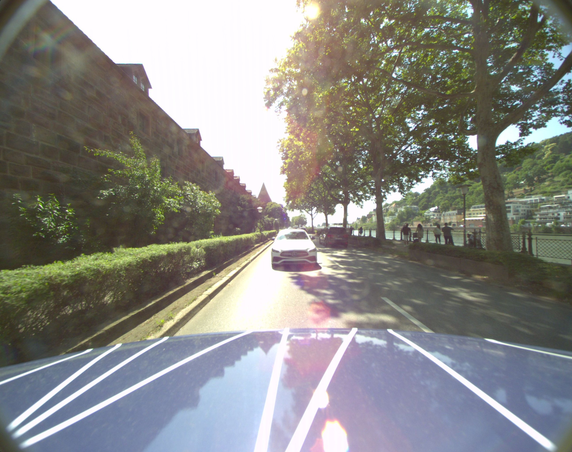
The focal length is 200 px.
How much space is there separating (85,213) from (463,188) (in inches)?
687

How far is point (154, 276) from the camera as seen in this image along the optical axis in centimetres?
370

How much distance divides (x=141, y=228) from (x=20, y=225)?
370 cm

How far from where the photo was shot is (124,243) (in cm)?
971

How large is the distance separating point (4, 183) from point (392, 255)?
15.5 m

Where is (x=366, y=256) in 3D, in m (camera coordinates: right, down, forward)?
(4.42, 1.59, 11.23)

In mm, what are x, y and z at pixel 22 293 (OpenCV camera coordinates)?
(-2729, 671, 2071)

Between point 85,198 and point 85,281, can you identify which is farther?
point 85,198

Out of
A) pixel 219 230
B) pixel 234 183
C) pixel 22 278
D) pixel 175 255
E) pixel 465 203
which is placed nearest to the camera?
pixel 175 255

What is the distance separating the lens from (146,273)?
139 inches

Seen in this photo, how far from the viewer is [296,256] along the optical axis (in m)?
7.49

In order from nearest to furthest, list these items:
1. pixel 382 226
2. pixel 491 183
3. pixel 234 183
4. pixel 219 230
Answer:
pixel 491 183, pixel 382 226, pixel 219 230, pixel 234 183

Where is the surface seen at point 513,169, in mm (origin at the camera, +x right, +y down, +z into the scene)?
(15776, -4085, 14009)

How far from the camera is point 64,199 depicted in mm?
7195

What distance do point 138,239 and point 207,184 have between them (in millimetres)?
13053

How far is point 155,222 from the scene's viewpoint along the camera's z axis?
8988mm

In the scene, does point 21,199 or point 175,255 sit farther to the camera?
point 21,199

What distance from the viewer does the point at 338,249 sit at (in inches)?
597

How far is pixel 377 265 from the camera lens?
346 inches

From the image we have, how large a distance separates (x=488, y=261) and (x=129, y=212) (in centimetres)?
1179

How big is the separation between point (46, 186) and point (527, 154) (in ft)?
82.4

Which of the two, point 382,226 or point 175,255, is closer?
point 175,255

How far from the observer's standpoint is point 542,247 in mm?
7981
